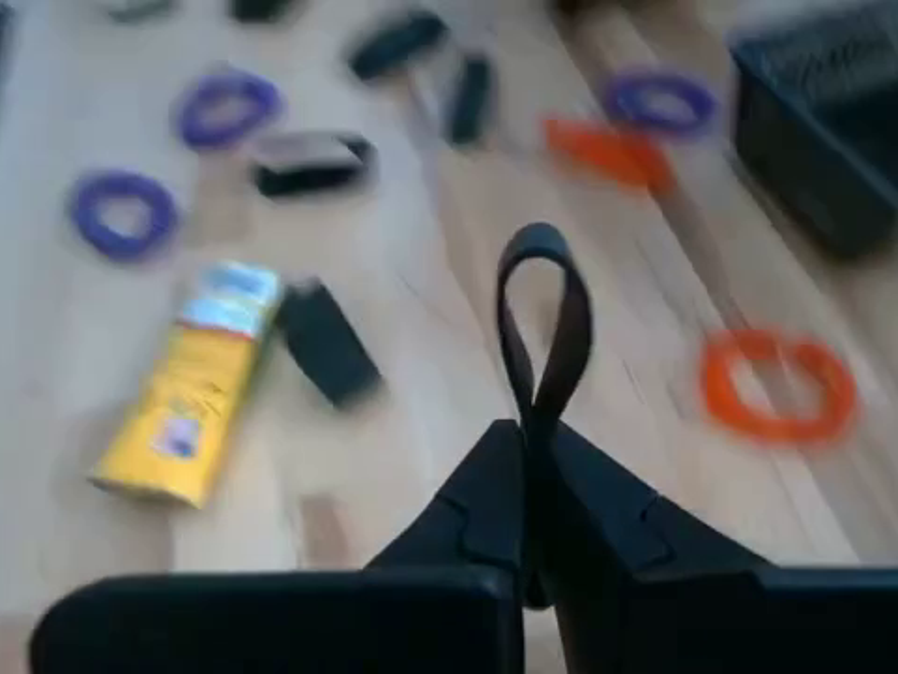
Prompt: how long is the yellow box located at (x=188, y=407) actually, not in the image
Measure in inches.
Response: I make the yellow box located at (x=188, y=407) about 3.8 in.

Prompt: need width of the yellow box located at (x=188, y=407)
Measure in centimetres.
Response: Probably around 3.5 cm.

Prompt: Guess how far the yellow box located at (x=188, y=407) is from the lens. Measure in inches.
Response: About 8.4 in from the camera.

